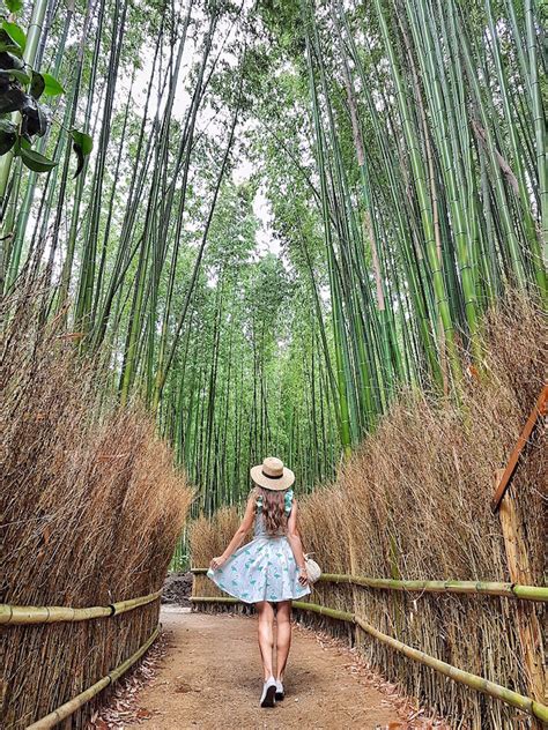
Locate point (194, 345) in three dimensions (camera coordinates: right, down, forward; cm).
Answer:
(-100, -24, 737)

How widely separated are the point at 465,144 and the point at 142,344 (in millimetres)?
2447

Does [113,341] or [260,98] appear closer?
[113,341]

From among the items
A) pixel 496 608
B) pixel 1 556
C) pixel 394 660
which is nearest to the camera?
pixel 1 556

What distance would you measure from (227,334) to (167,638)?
191 inches

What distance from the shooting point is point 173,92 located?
3828 millimetres

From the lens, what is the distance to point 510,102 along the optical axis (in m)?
2.65

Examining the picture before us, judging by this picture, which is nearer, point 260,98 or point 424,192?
point 424,192

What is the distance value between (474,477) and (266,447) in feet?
21.7

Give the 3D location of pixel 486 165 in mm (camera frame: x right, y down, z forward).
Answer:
(990, -931, 2719)

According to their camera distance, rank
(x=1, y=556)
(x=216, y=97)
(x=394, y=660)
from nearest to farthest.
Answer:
1. (x=1, y=556)
2. (x=394, y=660)
3. (x=216, y=97)

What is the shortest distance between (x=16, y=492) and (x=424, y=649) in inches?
63.4

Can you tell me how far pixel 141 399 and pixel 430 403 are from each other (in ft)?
5.81

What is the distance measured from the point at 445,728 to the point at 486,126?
90.1 inches

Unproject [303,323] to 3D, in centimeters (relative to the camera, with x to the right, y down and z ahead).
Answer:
(44, -61, 862)

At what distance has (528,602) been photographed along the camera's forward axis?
1.44 metres

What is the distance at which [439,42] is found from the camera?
2.51 m

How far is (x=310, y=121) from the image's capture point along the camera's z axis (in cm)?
590

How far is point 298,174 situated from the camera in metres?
6.58

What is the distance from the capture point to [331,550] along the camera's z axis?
3.97 m

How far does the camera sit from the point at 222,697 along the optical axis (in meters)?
2.44

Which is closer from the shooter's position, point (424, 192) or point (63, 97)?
point (424, 192)

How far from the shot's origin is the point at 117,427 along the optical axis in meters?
2.26
